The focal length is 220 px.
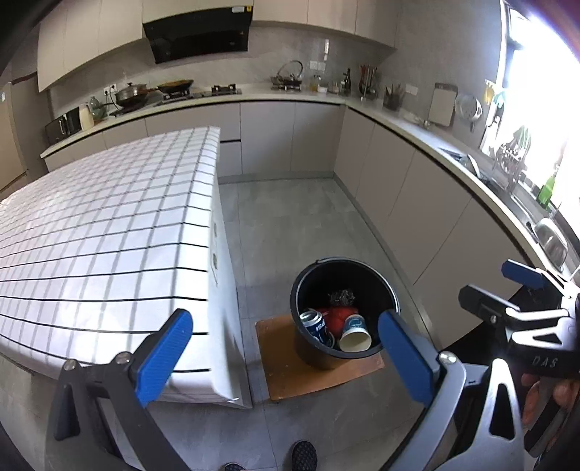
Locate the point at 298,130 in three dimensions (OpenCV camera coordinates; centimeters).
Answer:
(12.9, -96.6, 165.1)

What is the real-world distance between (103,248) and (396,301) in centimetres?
55.0

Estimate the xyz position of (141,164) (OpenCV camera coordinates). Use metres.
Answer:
(-0.326, -0.192, 0.413)

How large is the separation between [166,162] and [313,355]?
1.818 ft

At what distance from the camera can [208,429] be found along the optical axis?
0.683m

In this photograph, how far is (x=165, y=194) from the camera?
0.329 meters

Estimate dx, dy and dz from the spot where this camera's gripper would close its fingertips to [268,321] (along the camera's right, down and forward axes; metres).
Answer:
(-0.042, 0.192, 0.520)

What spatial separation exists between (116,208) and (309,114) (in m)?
1.683

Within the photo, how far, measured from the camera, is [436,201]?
887 mm

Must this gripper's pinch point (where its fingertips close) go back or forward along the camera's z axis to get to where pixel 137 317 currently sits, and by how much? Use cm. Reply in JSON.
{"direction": "forward", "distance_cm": 5.2}

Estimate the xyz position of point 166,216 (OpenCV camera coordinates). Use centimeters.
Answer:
(-16.8, -4.5, 28.9)

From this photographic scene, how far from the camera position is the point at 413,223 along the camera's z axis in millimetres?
1091

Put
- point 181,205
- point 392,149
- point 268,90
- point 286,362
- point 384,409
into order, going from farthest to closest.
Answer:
point 268,90
point 392,149
point 384,409
point 286,362
point 181,205

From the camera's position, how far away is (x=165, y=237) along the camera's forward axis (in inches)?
10.26

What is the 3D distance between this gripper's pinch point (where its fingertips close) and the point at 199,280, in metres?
0.133

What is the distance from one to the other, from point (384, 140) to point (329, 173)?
870 millimetres

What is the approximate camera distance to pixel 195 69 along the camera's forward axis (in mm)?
1439

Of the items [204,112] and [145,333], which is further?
[204,112]

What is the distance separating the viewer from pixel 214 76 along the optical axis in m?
1.552

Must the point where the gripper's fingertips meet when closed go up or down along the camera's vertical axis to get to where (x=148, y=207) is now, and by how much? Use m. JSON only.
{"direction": "up", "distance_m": 0.099}

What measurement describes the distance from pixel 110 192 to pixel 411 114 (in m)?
1.855

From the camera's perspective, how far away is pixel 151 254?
24.0cm

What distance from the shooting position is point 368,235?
1.567 metres

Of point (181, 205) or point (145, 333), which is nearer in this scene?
point (145, 333)

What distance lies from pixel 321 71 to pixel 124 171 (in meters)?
2.167

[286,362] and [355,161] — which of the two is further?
[355,161]

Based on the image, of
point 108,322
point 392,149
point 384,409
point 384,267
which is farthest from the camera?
point 384,267
